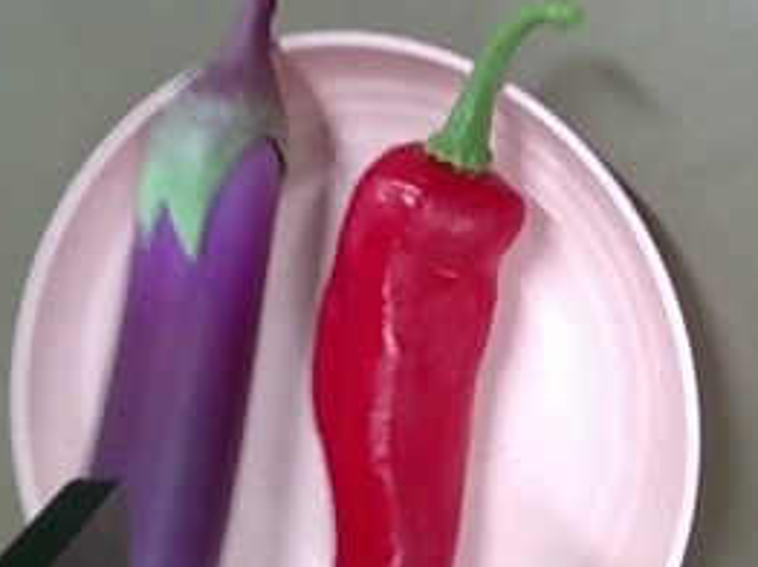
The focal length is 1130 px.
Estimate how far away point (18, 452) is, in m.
0.315
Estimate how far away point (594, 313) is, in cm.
28.8
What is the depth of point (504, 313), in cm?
29.8
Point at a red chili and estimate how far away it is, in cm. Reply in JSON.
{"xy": [406, 409], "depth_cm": 27.1}
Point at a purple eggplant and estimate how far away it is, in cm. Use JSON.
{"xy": [189, 351], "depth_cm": 27.6}
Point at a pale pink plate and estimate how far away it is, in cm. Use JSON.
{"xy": [594, 409], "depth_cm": 28.8}
